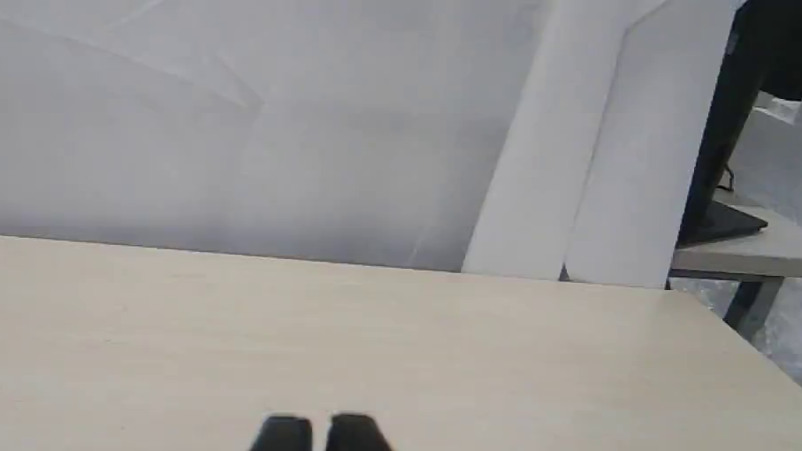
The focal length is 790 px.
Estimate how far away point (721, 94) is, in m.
0.83
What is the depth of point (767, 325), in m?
1.13
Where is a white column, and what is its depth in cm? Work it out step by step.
Position in the image: (588, 142)
Edge pixels: (511, 124), (594, 149)
Size in pixels = sqrt((594 - 511)^2 + (149 - 124)^2) = 87 px
Physical size ≈ 8.0 cm
Distance from the camera = focal length * physical size / size in pixels = 790 * 8.0 / 87 = 72.6 cm
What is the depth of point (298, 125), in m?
0.70
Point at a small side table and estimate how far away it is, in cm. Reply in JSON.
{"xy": [765, 248], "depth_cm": 99.4}
